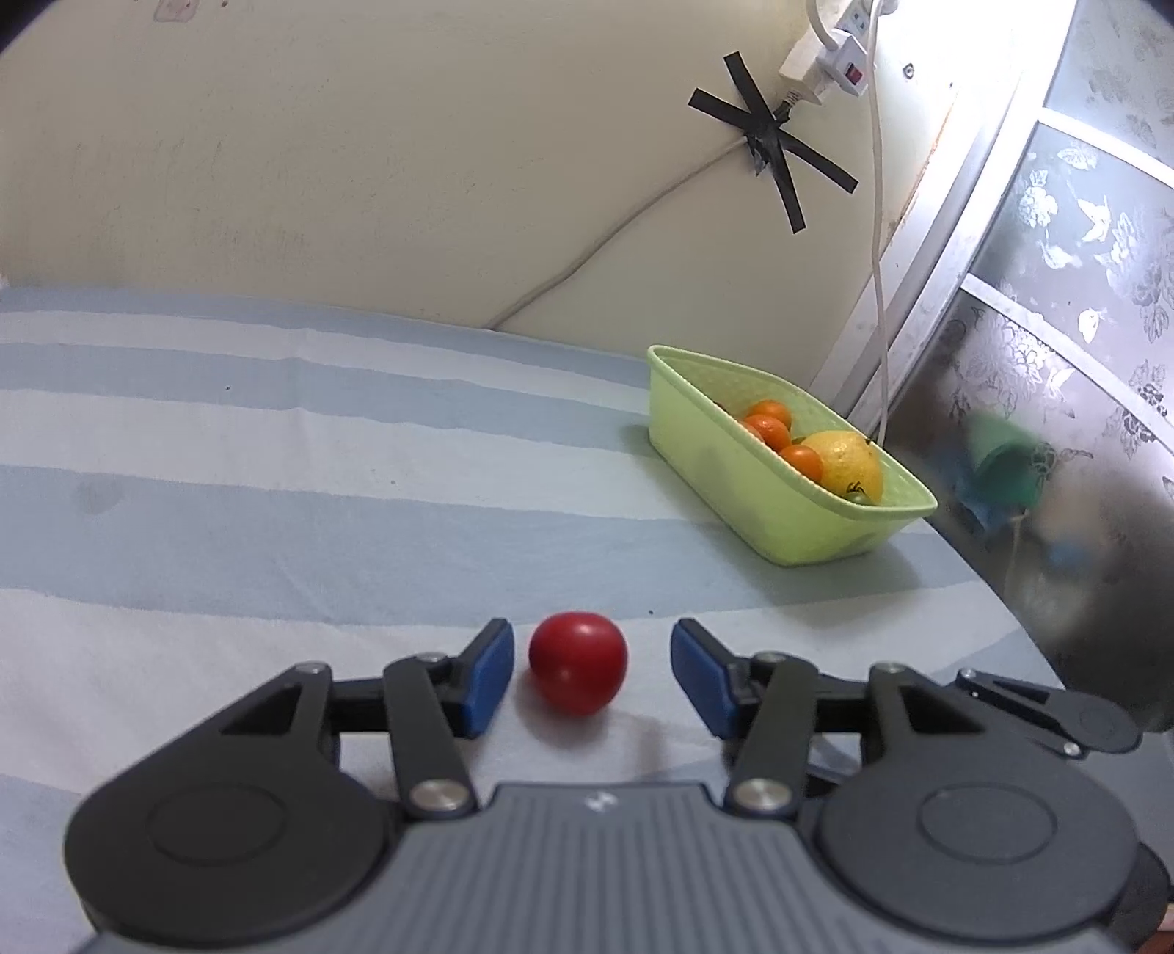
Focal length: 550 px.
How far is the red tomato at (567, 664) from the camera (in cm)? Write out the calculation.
Actual size ≈ 2.6 cm
Endpoints: (530, 664), (626, 664)
Apparent size = 626 - 530 = 96 px
Depth = focal length · actual size / apparent size = 550 · 2.6 / 96 = 14.9 cm
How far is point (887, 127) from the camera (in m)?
0.426
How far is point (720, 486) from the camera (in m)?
0.282
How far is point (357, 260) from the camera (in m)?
0.342
